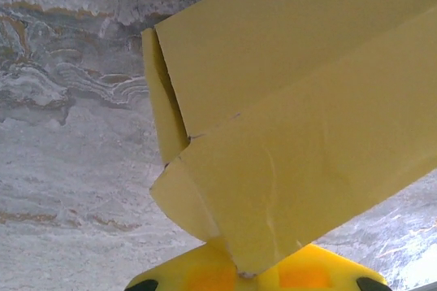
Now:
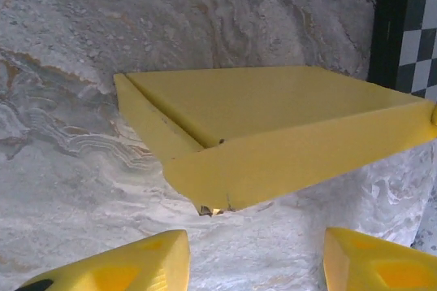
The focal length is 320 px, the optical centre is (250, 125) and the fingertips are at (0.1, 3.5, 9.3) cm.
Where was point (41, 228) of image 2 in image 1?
[124, 188]
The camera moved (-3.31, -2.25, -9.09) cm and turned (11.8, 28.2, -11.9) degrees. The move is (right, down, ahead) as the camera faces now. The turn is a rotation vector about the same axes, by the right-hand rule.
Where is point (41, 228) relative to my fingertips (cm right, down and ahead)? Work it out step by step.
In image 1: (124, 188)
Lens distortion: small
Without the rotation = (124, 188) rotated by (-11.8, -28.2, 11.9) degrees = (-179, 244)
Parallax in x = -179 - 41 = -220 px
Pixels from centre = -179 - 250 = -429 px
Depth = (focal length * move right - pixels from centre * move ahead) / parallax = (320 * (-3.31) - (-429) * (-9.09)) / (-220) = (-1059.2 - 3899.61) / (-220) = -4958.81 / (-220) = 22.5 cm
Right of the camera: about -14.9 cm
Down from the camera: about 7.3 cm
Offset = (right, down, depth) - fingertips = (-14.9, 7.3, 22.5) - (0.1, 3.5, 9.3) = (-15.0, 3.8, 13.2) cm
Would closing now pinch that exact spot? no
